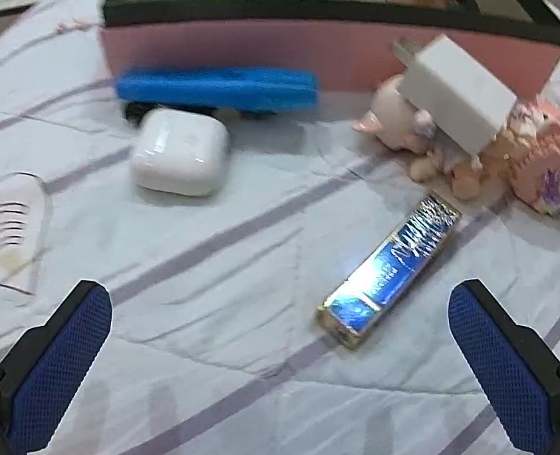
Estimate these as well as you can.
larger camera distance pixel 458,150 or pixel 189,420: pixel 458,150
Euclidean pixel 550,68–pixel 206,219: 239 mm
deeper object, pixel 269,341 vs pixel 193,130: pixel 193,130
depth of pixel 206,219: 180 mm
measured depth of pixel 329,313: 153 mm
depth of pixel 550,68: 216 mm
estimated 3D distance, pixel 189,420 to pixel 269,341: 44 mm
